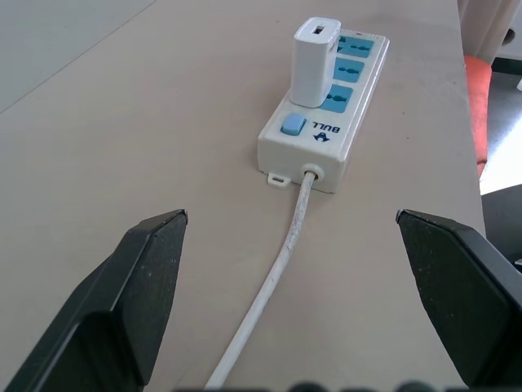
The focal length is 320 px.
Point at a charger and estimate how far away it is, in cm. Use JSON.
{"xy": [314, 64], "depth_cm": 19.3}
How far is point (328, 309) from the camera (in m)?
0.16
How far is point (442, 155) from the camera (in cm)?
23.8
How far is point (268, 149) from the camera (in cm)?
20.6
